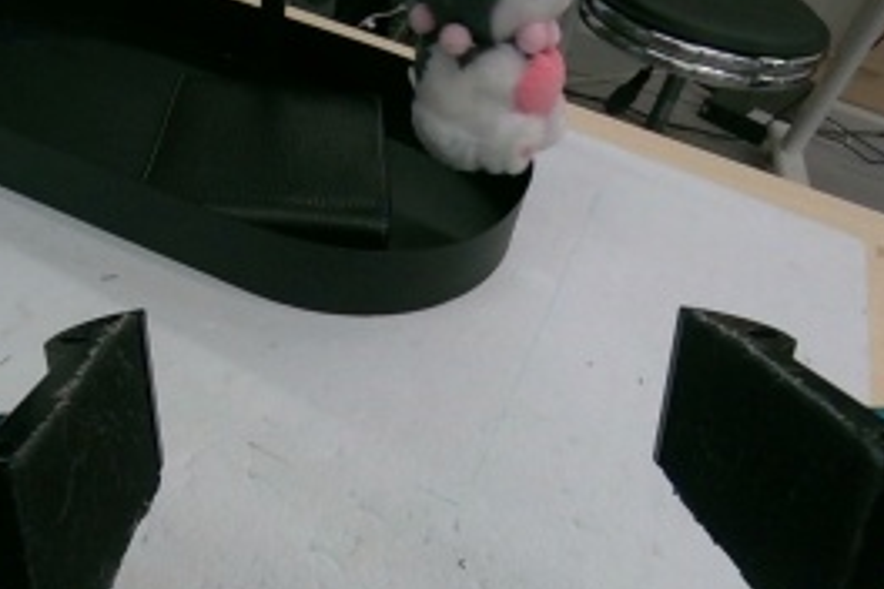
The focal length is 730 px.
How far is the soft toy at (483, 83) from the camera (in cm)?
27.1
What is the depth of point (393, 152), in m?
0.339
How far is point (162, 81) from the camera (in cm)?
35.2
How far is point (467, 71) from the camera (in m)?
0.267
